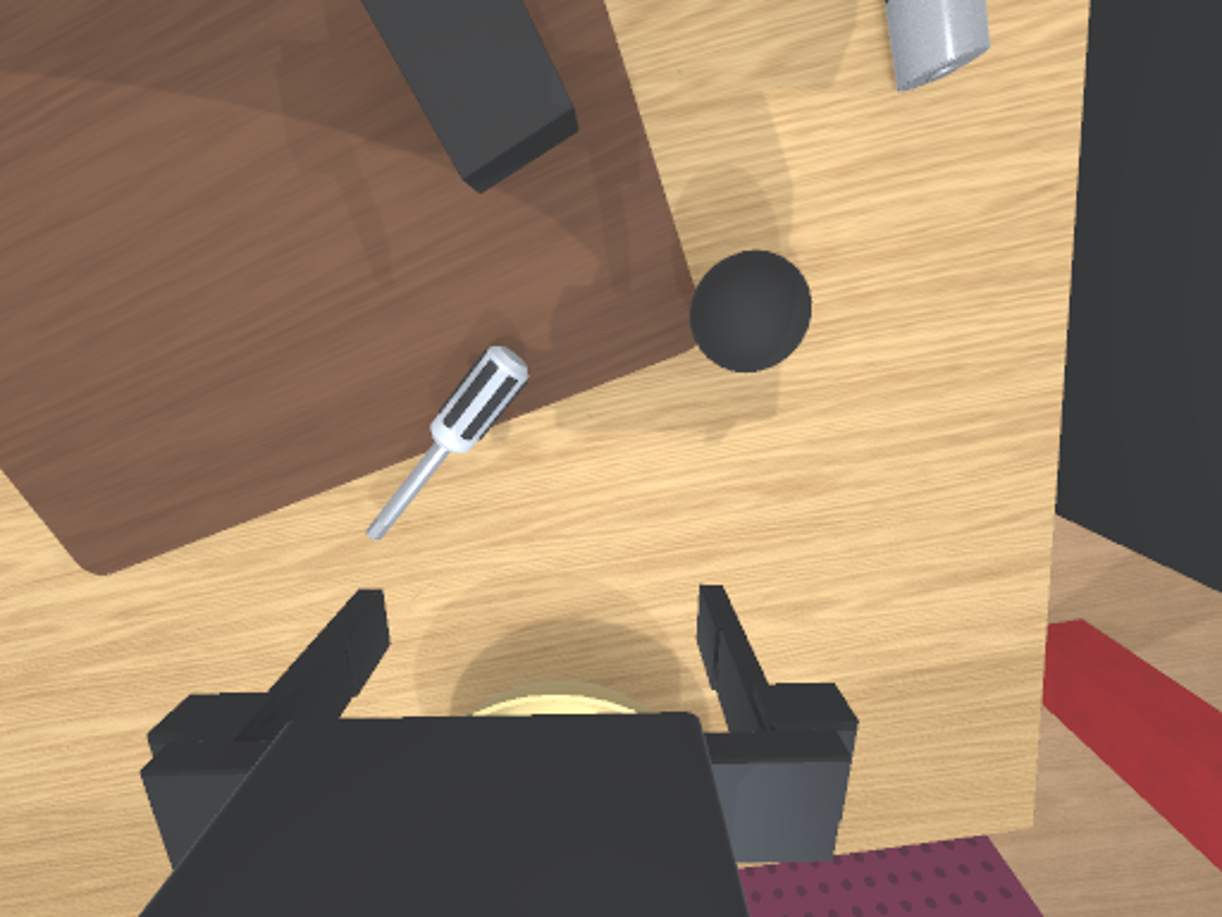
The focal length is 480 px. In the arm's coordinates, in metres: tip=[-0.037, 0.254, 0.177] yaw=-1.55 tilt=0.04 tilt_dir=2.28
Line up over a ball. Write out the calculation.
Ball: pixel (750, 311)
Going straight down, the gripper lands at: (573, 484)
Gap right in the picture ≈ 0.064 m
Gap up in the picture ≈ 0.077 m
Picture right, in the arm's axes = (cos(yaw), sin(yaw)) = (cos(-1.55), sin(-1.55)) = (0.021, -1.000)
Picture up, in the arm's axes = (-sin(yaw), cos(yaw)) = (1.000, 0.021)
Move = gap right * picture right + gap up * picture up = 0.064 * (0.021, -1.000) + 0.077 * (1.000, 0.021) = (0.078, -0.062) m
Target = tip + move = (-0.037, 0.254) + (0.078, -0.062) = (0.041, 0.192) m
Distance to move = sqrt(0.078^2 + (-0.062)^2) = 0.100 m
Lined up before moving (within 0.02 m)? 0.100 >= 0.02, so no
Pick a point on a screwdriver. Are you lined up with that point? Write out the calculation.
Screwdriver: pixel (459, 423)
Going straight down, the gripper lands at: (573, 484)
Gap right in the picture ≈ -0.043 m
Gap up in the picture ≈ 0.034 m
Picture right, in the arm's axes = (cos(yaw), sin(yaw)) = (cos(-1.55), sin(-1.55)) = (0.021, -1.000)
Picture up, in the arm's axes = (-sin(yaw), cos(yaw)) = (1.000, 0.021)
Move = gap right * picture right + gap up * picture up = -0.043 * (0.021, -1.000) + 0.034 * (1.000, 0.021) = (0.033, 0.044) m
Target = tip + move = (-0.037, 0.254) + (0.033, 0.044) = (-0.004, 0.298) m
Distance to move = sqrt(0.033^2 + 0.044^2) = 0.055 m
Lined up (within 0.02 m)? 0.055 >= 0.02, so no
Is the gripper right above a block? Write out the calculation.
Block: pixel (478, 82)
Going straight down, the gripper lands at: (573, 484)
Gap right in the picture ≈ -0.025 m
Gap up in the picture ≈ 0.147 m
Picture right, in the arm's axes = (cos(yaw), sin(yaw)) = (cos(-1.55), sin(-1.55)) = (0.021, -1.000)
Picture up, in the arm's axes = (-sin(yaw), cos(yaw)) = (1.000, 0.021)
Move = gap right * picture right + gap up * picture up = -0.025 * (0.021, -1.000) + 0.147 * (1.000, 0.021) = (0.146, 0.028) m
Target = tip + move = (-0.037, 0.254) + (0.146, 0.028) = (0.109, 0.282) m
Distance to move = sqrt(0.146^2 + 0.028^2) = 0.149 m
Lined up (within 0.02 m)? 0.149 >= 0.02, so no
